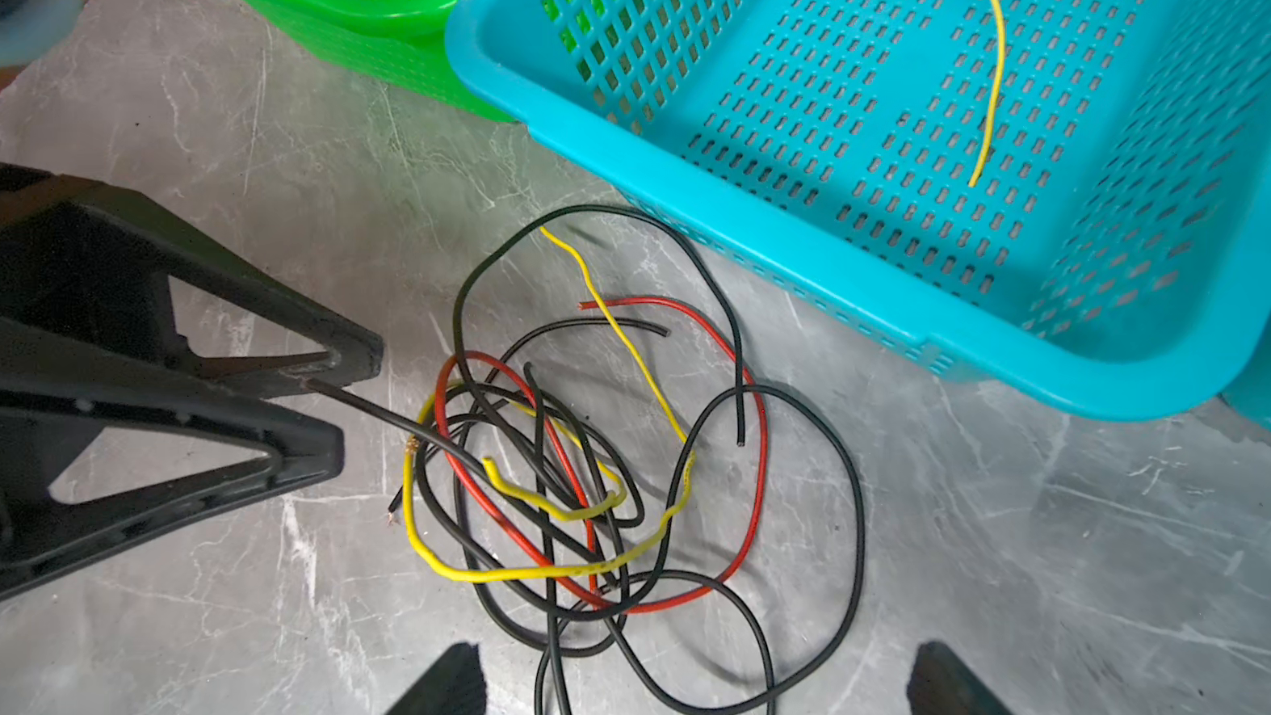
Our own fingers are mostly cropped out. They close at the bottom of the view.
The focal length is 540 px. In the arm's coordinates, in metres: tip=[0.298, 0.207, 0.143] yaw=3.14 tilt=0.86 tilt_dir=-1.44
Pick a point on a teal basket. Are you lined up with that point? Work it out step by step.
Teal basket: at (747, 47)
Going straight down, the gripper lands at: (757, 634)
Gap right in the image ≈ 0.004 m
Gap up in the image ≈ 0.286 m
Image right, in the arm's axes = (cos(yaw), sin(yaw)) = (cos(3.14), sin(3.14)) = (-1.000, 0.002)
Image up, in the arm's axes = (-sin(yaw), cos(yaw)) = (-0.002, -1.000)
Move = gap right · image right + gap up · image up = 0.004 · (-1.000, 0.002) + 0.286 · (-0.002, -1.000) = (-0.005, -0.286) m
Target = tip + move = (0.298, 0.207) + (-0.005, -0.286) = (0.293, -0.079) m
Distance to move = √((-0.005)² + (-0.286)²) = 0.286 m
Lined up (within 0.02 m)? 0.286 ≥ 0.02, so no
